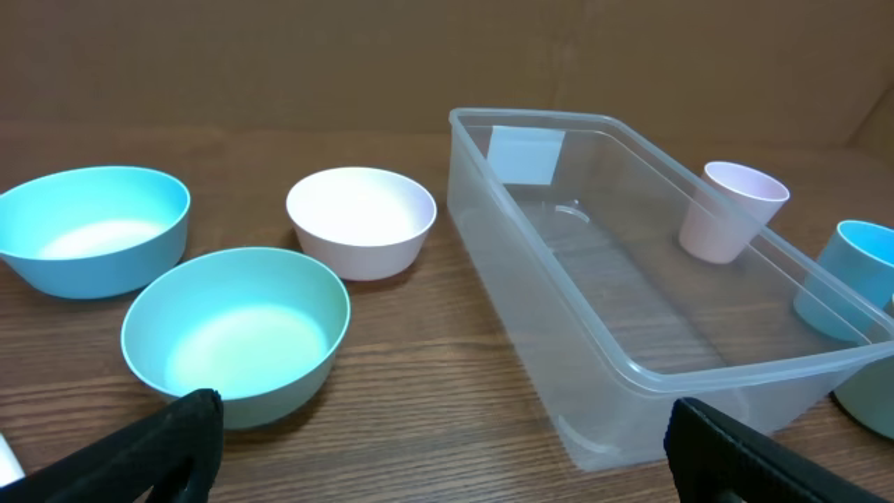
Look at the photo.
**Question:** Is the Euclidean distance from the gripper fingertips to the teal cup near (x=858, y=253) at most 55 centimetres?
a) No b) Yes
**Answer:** b

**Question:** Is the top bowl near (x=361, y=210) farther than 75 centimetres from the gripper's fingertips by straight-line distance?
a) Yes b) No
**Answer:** b

